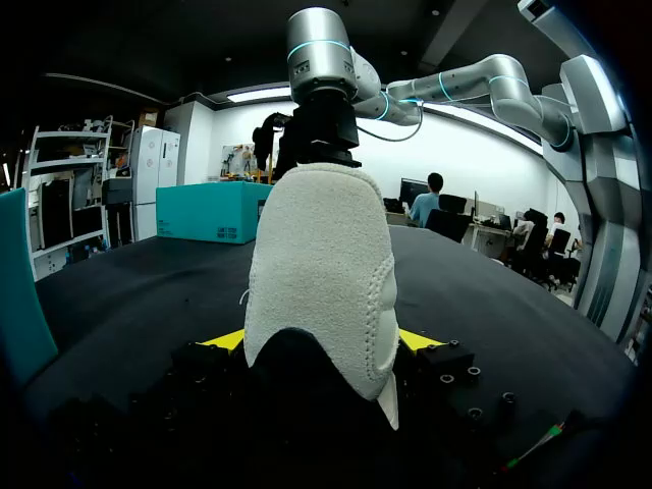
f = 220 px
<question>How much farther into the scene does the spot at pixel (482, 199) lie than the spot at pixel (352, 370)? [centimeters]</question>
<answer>278.1 cm</answer>
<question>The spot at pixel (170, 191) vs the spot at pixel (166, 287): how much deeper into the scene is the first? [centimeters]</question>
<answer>22.2 cm</answer>
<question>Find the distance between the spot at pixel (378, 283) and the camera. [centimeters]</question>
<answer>7.6 cm</answer>
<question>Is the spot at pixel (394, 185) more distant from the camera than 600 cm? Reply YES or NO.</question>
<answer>NO</answer>
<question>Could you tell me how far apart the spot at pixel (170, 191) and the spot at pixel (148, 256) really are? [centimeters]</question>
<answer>21.0 cm</answer>
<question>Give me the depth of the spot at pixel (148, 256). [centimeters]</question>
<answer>31.9 cm</answer>
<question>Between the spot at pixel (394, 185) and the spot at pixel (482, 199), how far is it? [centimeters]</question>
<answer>163.3 cm</answer>
